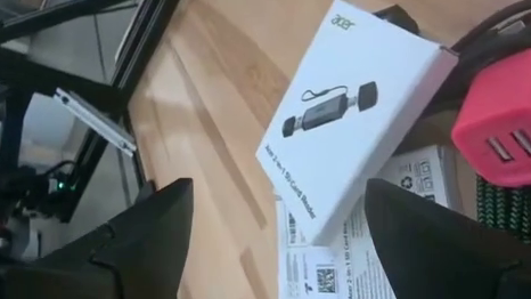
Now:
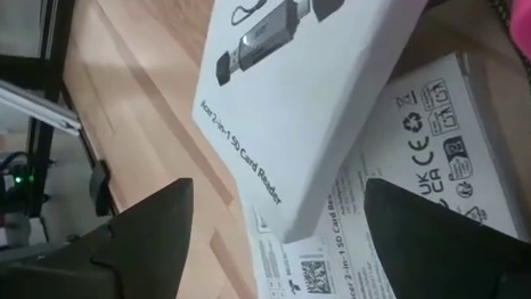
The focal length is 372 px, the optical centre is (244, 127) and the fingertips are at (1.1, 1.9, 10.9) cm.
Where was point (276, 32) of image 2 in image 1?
[331, 111]
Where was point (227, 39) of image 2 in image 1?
[296, 108]
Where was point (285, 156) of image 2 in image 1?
[322, 189]
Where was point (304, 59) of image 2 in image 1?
[346, 131]
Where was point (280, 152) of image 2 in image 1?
[320, 185]
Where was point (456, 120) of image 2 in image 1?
[432, 184]
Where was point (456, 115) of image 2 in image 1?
[432, 182]
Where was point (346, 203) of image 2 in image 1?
[357, 230]
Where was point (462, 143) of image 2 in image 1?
[434, 198]
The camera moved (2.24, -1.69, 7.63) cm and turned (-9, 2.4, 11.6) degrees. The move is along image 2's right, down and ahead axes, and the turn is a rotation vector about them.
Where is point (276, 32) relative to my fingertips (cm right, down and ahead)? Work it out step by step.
Match in image 1: (331, 111)
Lens distortion: small
With the camera's turn undone = (331, 111) rotated by (9, -2.4, -11.6) degrees = (306, 36)
Shift in x = 306 − 276 = 30 px
Pixels from centre = 306 − 244 = 62 px
Depth = (focal length × move right − pixels from centre × move ahead) ÷ shift = (372 × 2.24 − 62 × 7.63) ÷ 30 = (833.28 − 473.06) ÷ 30 = 360.22 ÷ 30 = 12.0 cm
Right of the camera = (x − centre x) × depth ÷ focal length = (276 − 244) × 12.0 ÷ 372 = 1.0 cm
Down from the camera = (y − centre y) × depth ÷ focal length = (32 − 127) × 12.0 ÷ 372 = -3.1 cm
From the fingertips = (right, down, depth) − fingertips = (1.0, -3.1, 12.0) − (1.1, 1.9, 10.9) = (-0.1, -5.0, 1.1) cm
Is that point where the fingertips would close? no
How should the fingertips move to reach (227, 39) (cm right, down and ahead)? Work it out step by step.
Match in image 1: (296, 108)
Lens distortion: small
With the camera's turn undone = (296, 108) rotated by (9, -2.4, -11.6) degrees = (270, 40)
Shift in x = 270 − 227 = 43 px
Pixels from centre = 270 − 244 = 26 px
Depth = (focal length × move right − pixels from centre × move ahead) ÷ shift = (372 × 2.24 − 26 × 7.63) ÷ 43 = (833.28 − 198.38) ÷ 43 = 634.9 ÷ 43 = 14.8 cm
Right of the camera = (x − centre x) × depth ÷ focal length = (227 − 244) × 14.8 ÷ 372 = -0.7 cm
Down from the camera = (y − centre y) × depth ÷ focal length = (39 − 127) × 14.8 ÷ 372 = -3.5 cm
From the fingertips = (right, down, depth) − fingertips = (-0.7, -3.5, 14.8) − (1.1, 1.9, 10.9) = (-1.8, -5.4, 3.9) cm
Is that point where the fingertips would close? no
